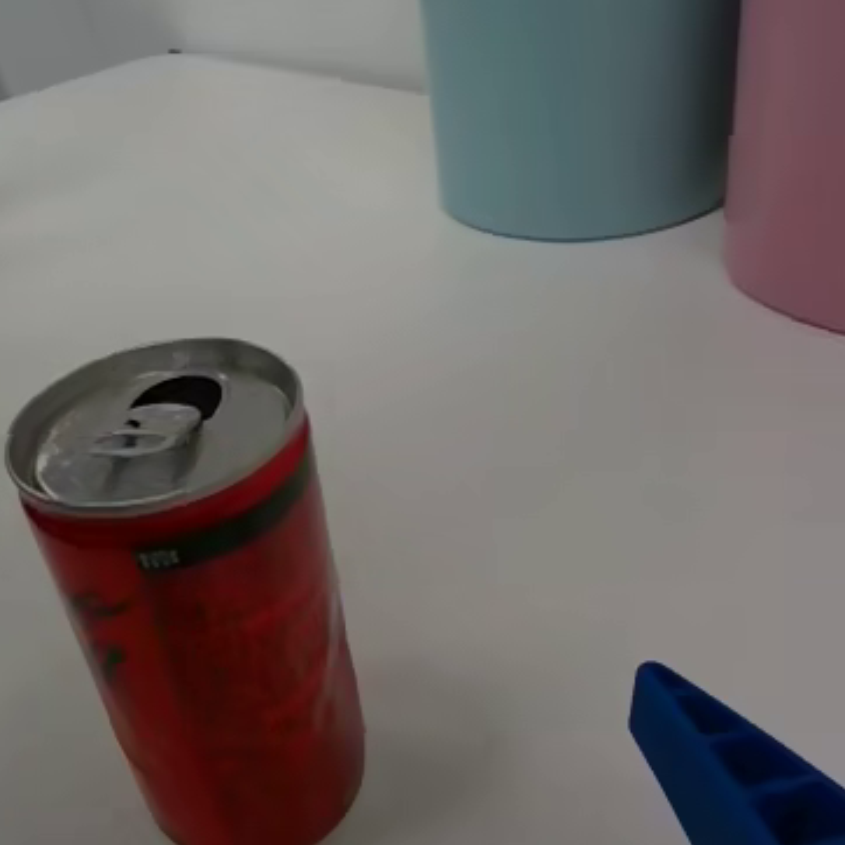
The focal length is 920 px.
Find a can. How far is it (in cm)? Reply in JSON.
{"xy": [197, 598], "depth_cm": 14.7}
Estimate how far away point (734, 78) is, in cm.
39.9
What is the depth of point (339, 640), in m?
0.185
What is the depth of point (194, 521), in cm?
13.9
